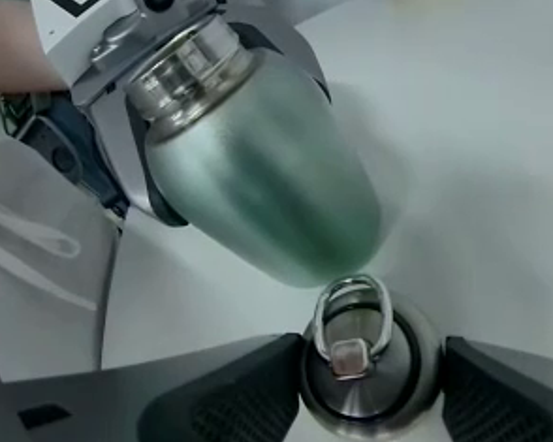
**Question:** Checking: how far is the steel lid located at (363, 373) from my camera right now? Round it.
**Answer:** Looks like 0.08 meters.

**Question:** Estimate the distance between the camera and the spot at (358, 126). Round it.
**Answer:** The spot at (358, 126) sits about 0.21 meters away.

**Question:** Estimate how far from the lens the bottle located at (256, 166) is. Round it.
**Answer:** 0.09 meters.

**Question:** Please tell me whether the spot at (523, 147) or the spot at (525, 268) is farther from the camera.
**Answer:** It's the spot at (523, 147).

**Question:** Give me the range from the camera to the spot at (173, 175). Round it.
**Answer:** The camera is 0.10 meters from the spot at (173, 175).

